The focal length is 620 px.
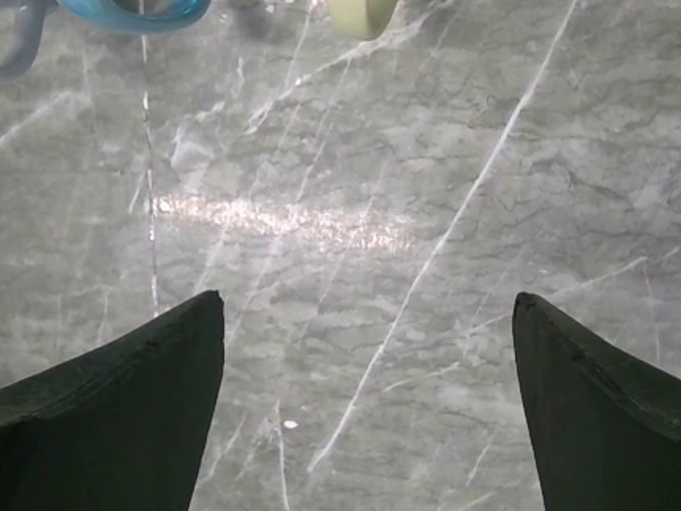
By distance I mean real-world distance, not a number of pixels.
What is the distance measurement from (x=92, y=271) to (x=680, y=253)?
314mm

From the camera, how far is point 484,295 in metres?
0.303

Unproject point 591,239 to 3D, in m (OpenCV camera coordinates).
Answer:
(0.116, -0.007, 0.278)

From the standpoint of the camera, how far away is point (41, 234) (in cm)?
37.5

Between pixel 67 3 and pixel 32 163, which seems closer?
pixel 67 3

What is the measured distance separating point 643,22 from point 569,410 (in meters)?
0.206

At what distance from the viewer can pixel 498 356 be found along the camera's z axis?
12.26 inches

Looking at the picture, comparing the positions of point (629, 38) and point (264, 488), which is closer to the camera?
point (629, 38)

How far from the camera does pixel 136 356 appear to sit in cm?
10.5

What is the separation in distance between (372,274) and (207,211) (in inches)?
3.71

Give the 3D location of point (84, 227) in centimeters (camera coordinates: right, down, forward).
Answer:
(-14.5, -1.6, 36.4)

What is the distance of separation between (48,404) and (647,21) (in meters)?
0.255

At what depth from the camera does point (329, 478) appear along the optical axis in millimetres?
370

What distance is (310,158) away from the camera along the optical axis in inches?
12.11

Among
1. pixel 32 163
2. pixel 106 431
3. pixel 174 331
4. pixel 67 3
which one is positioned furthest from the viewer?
pixel 32 163

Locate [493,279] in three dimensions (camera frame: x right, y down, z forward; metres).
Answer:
(0.075, 0.011, 0.299)

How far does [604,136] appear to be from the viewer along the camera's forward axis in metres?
0.261

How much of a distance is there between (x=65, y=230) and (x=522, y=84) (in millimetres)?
266

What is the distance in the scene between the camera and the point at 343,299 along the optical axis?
0.328m

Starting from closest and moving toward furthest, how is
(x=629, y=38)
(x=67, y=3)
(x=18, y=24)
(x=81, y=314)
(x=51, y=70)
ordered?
1. (x=67, y=3)
2. (x=629, y=38)
3. (x=18, y=24)
4. (x=51, y=70)
5. (x=81, y=314)

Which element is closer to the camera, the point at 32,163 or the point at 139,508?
the point at 139,508

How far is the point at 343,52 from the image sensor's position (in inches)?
11.24

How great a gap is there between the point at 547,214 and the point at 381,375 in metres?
0.124
